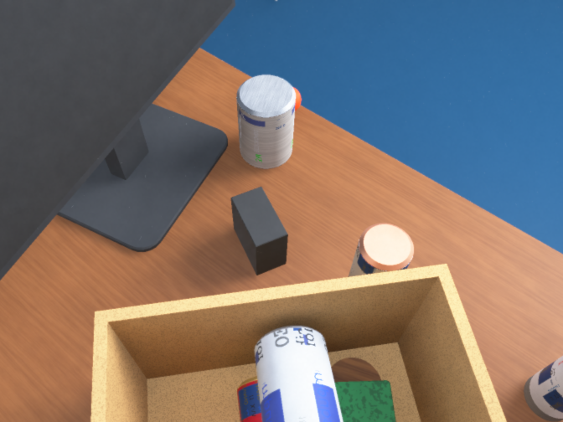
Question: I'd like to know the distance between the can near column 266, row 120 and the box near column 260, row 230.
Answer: Best guess: 14.3 centimetres.

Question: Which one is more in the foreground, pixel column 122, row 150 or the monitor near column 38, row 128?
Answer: It looks like the monitor near column 38, row 128 is nearer.

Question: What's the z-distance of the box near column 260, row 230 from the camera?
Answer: 58.3 centimetres.

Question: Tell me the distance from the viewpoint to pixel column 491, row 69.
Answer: Maybe 219.2 centimetres.

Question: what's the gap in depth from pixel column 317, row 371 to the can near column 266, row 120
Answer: The can near column 266, row 120 is farther by 20.2 centimetres.

